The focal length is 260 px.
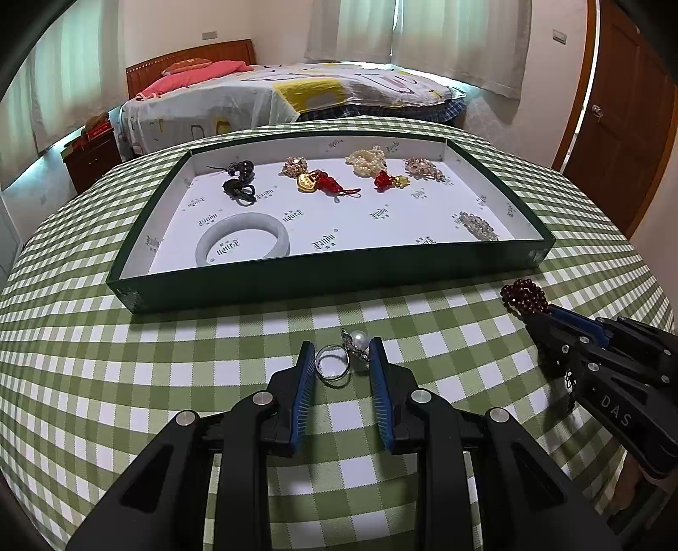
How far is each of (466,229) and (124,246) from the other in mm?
271

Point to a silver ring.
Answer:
(332,367)

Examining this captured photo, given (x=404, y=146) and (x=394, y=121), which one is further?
(x=394, y=121)

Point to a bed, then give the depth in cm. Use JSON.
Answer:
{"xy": [296, 98], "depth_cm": 47.2}

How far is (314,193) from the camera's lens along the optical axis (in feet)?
0.753

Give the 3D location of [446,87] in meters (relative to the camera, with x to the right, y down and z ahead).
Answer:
(0.614, -1.150, 1.111)

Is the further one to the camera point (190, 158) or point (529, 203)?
point (529, 203)

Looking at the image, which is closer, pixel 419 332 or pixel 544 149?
pixel 419 332

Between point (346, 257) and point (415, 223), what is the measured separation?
0.103 metres

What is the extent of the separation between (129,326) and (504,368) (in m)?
0.241

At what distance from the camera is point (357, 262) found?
5.38 inches

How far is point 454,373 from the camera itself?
0.126 metres

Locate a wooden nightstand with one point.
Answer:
[91, 156]

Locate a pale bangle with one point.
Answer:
(243, 239)

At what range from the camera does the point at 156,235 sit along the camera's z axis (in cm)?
17.4

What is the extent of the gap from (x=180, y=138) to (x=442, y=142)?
95.7 centimetres

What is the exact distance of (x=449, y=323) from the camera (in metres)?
0.147

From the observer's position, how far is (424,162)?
0.886ft

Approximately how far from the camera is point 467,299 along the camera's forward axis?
160 millimetres

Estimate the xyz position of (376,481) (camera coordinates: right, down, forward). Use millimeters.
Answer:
(15, 88, 90)

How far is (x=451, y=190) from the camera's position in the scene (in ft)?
0.828

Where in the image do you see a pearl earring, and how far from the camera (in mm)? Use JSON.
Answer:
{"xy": [359, 339], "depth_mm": 131}

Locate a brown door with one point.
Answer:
(626, 127)
